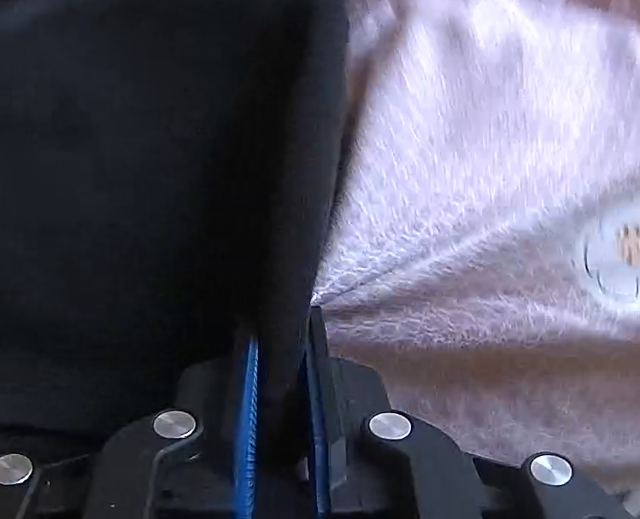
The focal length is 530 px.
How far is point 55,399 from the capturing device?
0.147 m

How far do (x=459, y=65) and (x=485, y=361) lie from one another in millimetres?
88

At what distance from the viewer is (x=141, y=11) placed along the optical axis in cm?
18.7

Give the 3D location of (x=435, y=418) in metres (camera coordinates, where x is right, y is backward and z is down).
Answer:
(0.029, -0.126, 0.040)

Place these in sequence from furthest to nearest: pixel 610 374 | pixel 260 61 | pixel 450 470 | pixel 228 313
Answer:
pixel 260 61 → pixel 228 313 → pixel 610 374 → pixel 450 470

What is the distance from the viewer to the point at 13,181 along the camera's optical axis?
0.561 ft

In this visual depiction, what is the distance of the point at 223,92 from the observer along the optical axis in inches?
6.54

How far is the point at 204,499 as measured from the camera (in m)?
0.069

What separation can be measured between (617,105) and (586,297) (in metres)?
0.067

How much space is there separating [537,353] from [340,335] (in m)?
0.050

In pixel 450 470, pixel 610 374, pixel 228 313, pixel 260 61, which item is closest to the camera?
pixel 450 470

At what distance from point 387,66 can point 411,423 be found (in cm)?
11.7

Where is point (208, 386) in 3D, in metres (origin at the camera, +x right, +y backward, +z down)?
(-0.020, -0.093, 0.024)

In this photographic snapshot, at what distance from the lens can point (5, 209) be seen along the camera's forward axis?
16.7cm

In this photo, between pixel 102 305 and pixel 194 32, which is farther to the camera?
pixel 194 32

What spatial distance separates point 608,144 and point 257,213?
10.9cm

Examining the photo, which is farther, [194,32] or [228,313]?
[194,32]

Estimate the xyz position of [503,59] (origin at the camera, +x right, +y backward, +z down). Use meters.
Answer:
(0.057, -0.145, -0.059)

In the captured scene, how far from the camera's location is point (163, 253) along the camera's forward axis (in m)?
0.153

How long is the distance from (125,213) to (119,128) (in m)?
0.034

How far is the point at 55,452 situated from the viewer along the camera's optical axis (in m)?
0.142

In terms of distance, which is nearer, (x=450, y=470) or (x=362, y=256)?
(x=450, y=470)

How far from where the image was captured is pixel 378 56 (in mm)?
163
